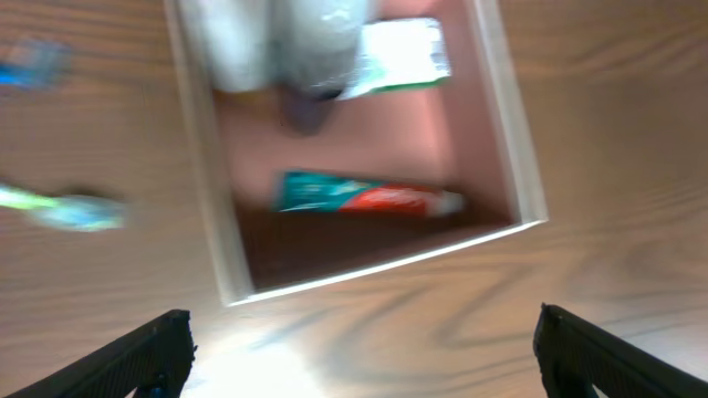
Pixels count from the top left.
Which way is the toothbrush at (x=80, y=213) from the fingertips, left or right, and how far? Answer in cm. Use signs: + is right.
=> -18.9
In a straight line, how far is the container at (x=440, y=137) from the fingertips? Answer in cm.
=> 24.9
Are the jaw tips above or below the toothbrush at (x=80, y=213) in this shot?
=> below
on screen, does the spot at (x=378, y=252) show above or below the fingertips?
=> above
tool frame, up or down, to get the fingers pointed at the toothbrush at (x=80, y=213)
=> down
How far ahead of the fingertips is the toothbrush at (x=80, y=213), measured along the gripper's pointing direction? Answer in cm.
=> 14.3
